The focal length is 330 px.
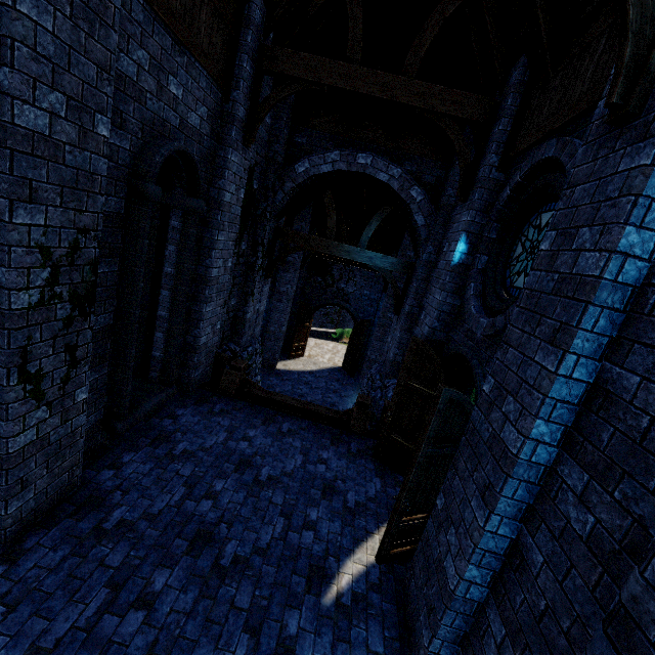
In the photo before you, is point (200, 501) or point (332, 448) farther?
point (332, 448)

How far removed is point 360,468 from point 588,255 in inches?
205

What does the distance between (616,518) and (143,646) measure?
4.00 m

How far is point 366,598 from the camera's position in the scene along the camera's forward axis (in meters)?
3.95

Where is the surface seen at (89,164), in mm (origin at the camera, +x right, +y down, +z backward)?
(-2330, -1599, -3207)

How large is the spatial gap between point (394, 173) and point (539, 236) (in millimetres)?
5183

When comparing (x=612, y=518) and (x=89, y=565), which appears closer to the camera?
(x=612, y=518)

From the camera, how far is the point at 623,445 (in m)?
2.06

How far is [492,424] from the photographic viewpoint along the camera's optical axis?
3.10 meters

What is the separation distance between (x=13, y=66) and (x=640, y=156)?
4.47 m

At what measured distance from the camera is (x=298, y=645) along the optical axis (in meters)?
3.32

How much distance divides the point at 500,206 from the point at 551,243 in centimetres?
261

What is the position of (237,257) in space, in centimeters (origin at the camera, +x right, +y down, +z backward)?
(-233, -182, -852)

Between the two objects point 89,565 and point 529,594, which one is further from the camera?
point 89,565

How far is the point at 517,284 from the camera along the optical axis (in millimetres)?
4652

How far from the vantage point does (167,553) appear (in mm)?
3855

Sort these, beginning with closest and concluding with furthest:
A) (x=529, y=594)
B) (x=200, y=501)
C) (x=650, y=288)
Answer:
(x=650, y=288), (x=529, y=594), (x=200, y=501)

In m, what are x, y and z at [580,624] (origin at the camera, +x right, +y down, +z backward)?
(1.56, 1.83, -2.02)

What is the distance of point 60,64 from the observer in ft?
8.85

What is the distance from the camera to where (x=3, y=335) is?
9.49 feet

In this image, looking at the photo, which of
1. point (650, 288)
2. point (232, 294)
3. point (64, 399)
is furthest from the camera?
point (232, 294)

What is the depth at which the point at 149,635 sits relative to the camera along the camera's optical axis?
3.10 metres

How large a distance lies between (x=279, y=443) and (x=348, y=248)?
20.2ft
